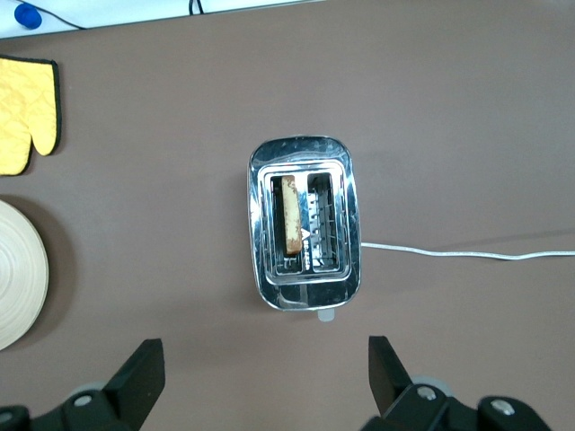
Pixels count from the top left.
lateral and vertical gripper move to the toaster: Right 3 cm, then up 4 cm
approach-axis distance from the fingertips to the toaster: 34 cm
